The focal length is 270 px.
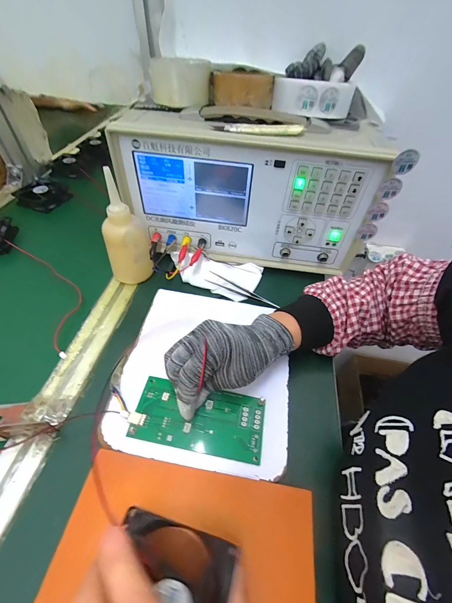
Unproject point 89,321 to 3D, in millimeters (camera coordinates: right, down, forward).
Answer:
(-190, 28, 376)

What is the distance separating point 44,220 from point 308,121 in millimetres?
570

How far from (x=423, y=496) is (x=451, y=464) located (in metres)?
0.03

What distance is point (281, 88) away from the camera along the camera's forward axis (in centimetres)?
36.2

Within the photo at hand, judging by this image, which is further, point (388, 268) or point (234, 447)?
point (388, 268)

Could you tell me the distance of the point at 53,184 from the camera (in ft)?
1.89

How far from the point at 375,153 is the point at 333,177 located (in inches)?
1.89

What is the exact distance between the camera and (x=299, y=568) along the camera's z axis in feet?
0.67

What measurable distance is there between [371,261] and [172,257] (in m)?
0.41

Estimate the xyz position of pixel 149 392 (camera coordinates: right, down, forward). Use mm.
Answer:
(-85, 101, 298)

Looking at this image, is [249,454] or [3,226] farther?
[3,226]

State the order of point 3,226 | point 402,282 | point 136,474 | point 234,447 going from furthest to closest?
point 3,226
point 402,282
point 234,447
point 136,474

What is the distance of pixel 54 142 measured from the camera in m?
1.03

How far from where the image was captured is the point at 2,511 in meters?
0.24

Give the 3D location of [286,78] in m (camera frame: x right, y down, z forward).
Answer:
(0.080, -0.293, 0.355)

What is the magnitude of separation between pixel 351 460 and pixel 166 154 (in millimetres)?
389

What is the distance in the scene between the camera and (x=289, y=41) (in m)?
0.42

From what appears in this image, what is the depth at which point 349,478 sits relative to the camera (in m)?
0.22

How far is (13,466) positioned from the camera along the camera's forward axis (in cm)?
26.4

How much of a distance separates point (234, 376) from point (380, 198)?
0.28 m

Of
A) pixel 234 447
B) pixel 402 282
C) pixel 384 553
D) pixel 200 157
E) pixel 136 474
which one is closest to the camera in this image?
pixel 384 553

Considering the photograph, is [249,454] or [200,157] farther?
[200,157]

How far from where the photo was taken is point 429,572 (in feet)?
0.51
